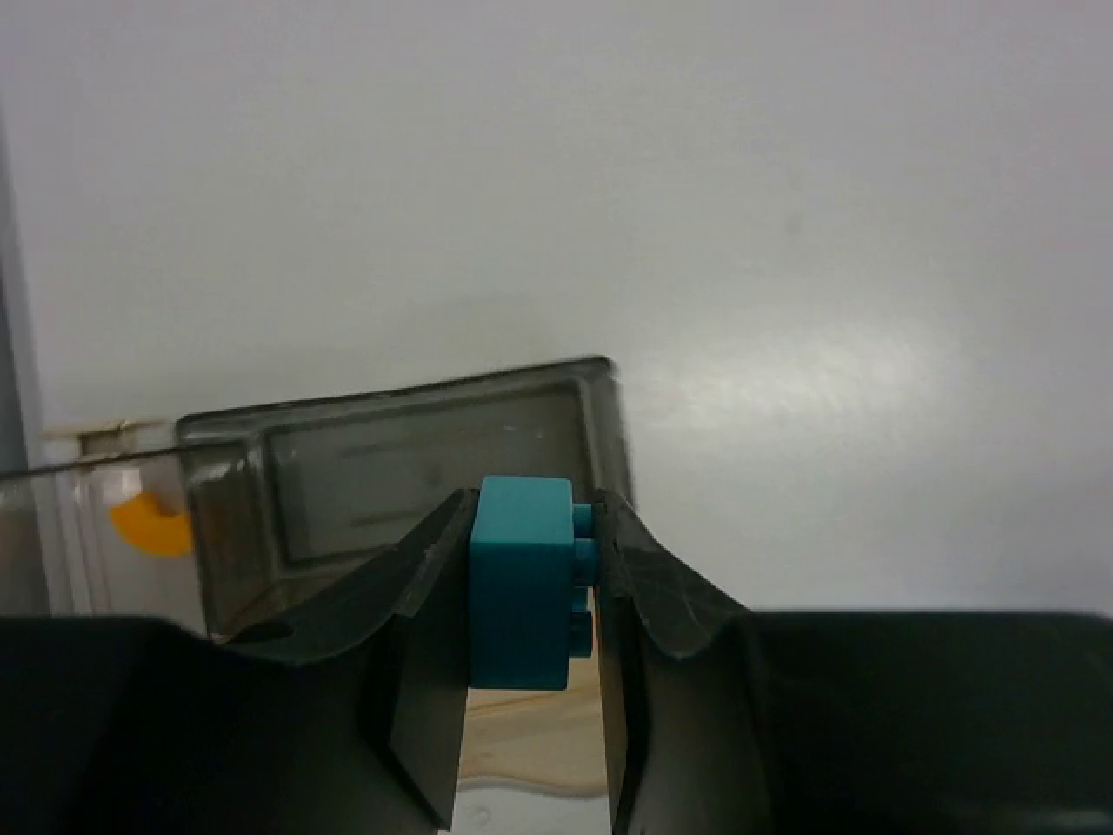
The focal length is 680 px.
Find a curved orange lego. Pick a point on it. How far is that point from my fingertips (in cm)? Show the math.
Where the fingertips would meet: at (534, 501), depth ~ 14.9 cm
Curved orange lego: at (152, 531), depth ~ 29.2 cm
Forward = object depth - fingertip depth = 29.2 - 14.9 = 14.3 cm
Right of the fingertips ~ -17.1 cm
Down from the fingertips ~ 2.9 cm
Distance = sqrt(forward**2 + right**2 + down**2) = sqrt(14.3**2 + (-17.1)**2 + 2.9**2) = 22.5 cm
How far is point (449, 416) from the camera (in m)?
0.309
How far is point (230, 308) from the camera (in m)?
0.302
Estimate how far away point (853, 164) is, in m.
0.321
